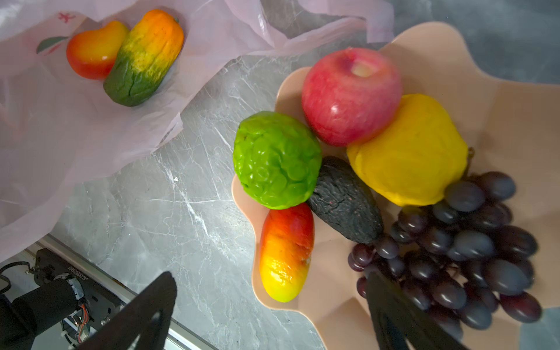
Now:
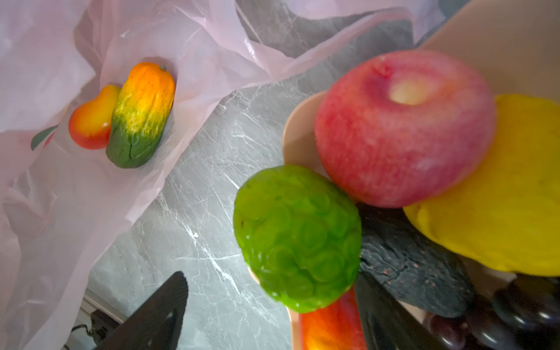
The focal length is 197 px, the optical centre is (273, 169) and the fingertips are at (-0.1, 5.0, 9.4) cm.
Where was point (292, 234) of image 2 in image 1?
[280, 144]
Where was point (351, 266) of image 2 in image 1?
[311, 176]
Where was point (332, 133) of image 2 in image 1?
[314, 86]
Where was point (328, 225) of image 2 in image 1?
[303, 146]
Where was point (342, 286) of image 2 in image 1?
[304, 190]
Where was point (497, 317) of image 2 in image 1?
[391, 238]
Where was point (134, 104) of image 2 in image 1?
[144, 45]
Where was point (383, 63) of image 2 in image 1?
[350, 51]
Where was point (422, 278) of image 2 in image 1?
[352, 209]
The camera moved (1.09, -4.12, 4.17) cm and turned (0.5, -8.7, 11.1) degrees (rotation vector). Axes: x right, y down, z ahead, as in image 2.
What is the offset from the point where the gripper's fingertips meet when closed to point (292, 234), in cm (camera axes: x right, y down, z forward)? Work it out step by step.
In image 1: (280, 144)
Lens distortion: small
Without the rotation = (280, 144) rotated by (-0.5, 8.7, -11.1) degrees = (305, 142)
Disparity in y = 142 − 234 = -92 px
Pixels from centre = 142 − 169 = -27 px
Depth = (focal length × move down − pixels from centre × move ahead) / disparity = (197 × (-4.12) − (-27) × 4.17) / (-92) = (-811.64 − (-112.59)) / (-92) = -699.05 / (-92) = 7.6 cm
Right of the camera ≈ 0.7 cm
Down from the camera ≈ 2.3 cm
Offset = (right, down, depth) − fingertips = (0.7, 2.3, 7.6) − (-0.1, 5.0, 9.4) = (0.8, -2.7, -1.8) cm
Would closing now pinch that exact spot? no
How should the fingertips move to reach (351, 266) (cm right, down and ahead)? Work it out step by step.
In image 1: (311, 176)
Lens distortion: small
Without the rotation = (311, 176) rotated by (-0.5, 8.7, -11.1) degrees = (344, 167)
Disparity in y = 167 − 266 = -99 px
Pixels from centre = 167 − 169 = -2 px
Depth = (focal length × move down − pixels from centre × move ahead) / disparity = (197 × (-4.12) − (-2) × 4.17) / (-99) = (-811.64 − (-8.34)) / (-99) = -803.3 / (-99) = 8.1 cm
Right of the camera ≈ 3.2 cm
Down from the camera ≈ 3.7 cm
Offset = (right, down, depth) − fingertips = (3.2, 3.7, 8.1) − (-0.1, 5.0, 9.4) = (3.3, -1.3, -1.3) cm
Would closing now pinch that exact spot? maybe
